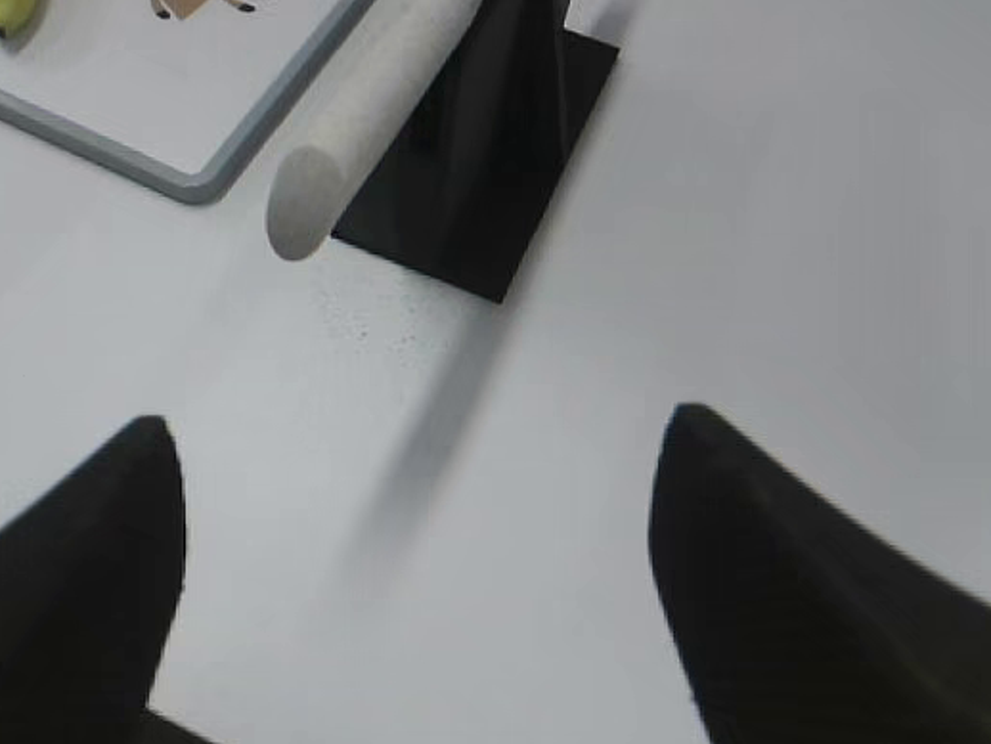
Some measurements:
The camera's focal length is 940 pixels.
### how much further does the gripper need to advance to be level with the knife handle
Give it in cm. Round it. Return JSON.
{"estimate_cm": 15}

